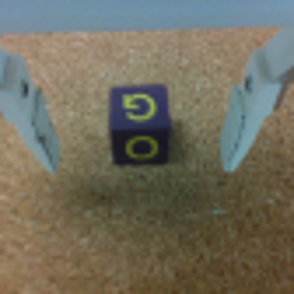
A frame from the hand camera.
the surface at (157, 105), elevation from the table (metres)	0.035
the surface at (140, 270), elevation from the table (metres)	0.000
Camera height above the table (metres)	0.189
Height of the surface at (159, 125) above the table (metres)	0.034
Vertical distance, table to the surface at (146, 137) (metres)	0.027
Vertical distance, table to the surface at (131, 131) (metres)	0.032
